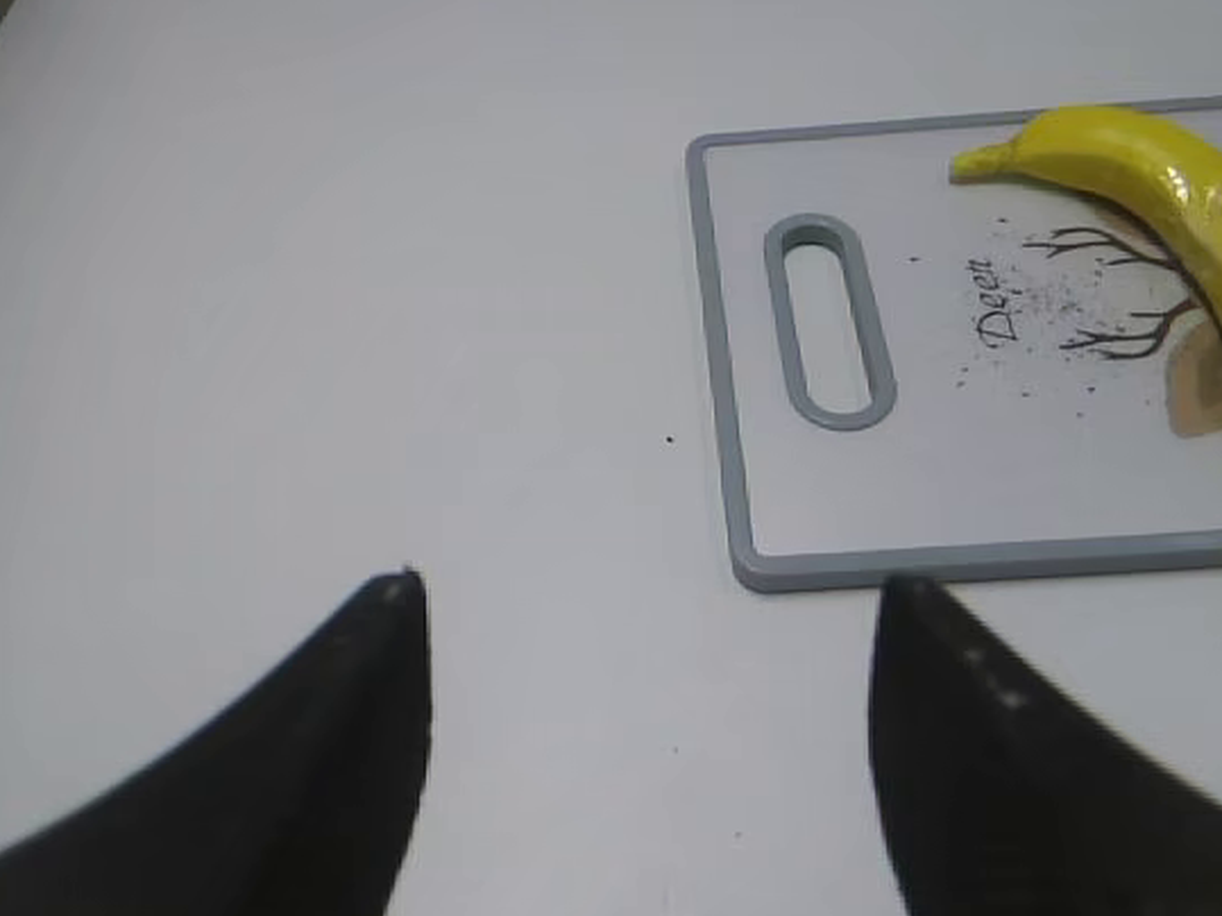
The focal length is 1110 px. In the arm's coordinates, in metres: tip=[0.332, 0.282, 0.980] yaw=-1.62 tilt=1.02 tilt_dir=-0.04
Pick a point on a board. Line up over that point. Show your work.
Board: pixel (715, 350)
Going straight down, the gripper lands: below the image
Offset right in the image ≈ 0.027 m
Offset up in the image ≈ 0.222 m
Image right, in the arm's axes = (cos(yaw), sin(yaw)) = (cos(-1.62), sin(-1.62)) = (-0.049, -0.999)
Image up, in the arm's axes = (-sin(yaw), cos(yaw)) = (0.999, -0.049)
Move = offset right × image right + offset up × image up = 0.027 × (-0.049, -0.999) + 0.222 × (0.999, -0.049) = (0.220, -0.038) m
New position = tip + move = (0.332, 0.282) + (0.220, -0.038) = (0.552, 0.244) m
Distance to move = √(0.220² + (-0.038)²) = 0.223 m
Lined up already (within 0.02 m)? 0.223 ≥ 0.02, so no
